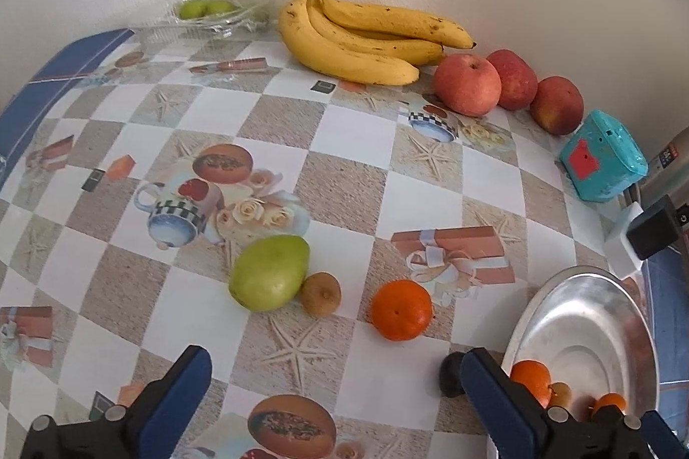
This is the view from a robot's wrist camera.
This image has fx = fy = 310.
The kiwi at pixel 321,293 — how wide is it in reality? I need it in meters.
Approximately 0.024 meters.
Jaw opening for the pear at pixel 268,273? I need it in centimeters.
I'd estimate 3.9 centimeters.
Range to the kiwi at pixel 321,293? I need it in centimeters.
It's roughly 17.7 centimeters from the lens.
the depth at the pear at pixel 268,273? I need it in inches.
It's roughly 6.5 inches from the lens.
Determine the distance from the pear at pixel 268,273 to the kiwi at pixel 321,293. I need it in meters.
About 0.033 meters.
